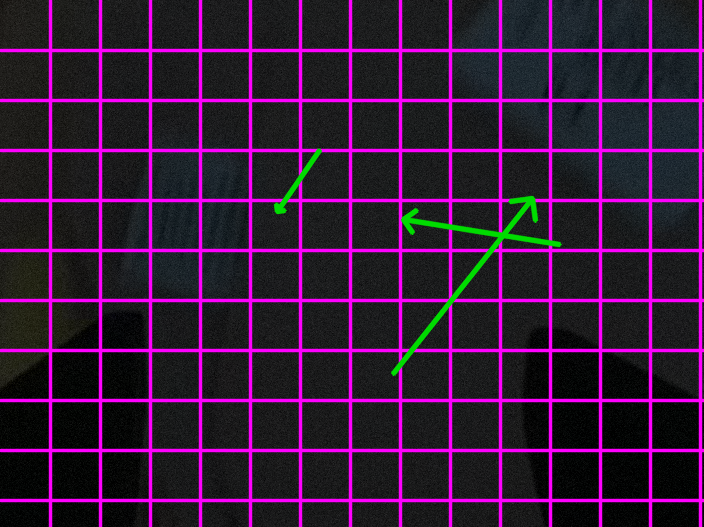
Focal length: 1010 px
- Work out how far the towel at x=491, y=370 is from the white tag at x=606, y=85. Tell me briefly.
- Close to 0.056 m.
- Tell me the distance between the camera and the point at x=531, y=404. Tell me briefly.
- That's 0.107 m.
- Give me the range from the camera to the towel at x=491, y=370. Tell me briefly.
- 0.173 m or so.
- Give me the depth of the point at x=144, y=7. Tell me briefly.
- The depth is 0.181 m.
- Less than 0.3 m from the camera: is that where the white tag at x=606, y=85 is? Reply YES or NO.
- YES
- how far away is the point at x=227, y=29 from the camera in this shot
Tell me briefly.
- About 0.178 m.
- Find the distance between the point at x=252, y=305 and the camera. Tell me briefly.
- About 0.168 m.
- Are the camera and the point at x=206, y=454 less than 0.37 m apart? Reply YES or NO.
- YES
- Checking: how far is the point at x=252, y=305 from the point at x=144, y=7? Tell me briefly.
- Around 0.060 m, point to point.
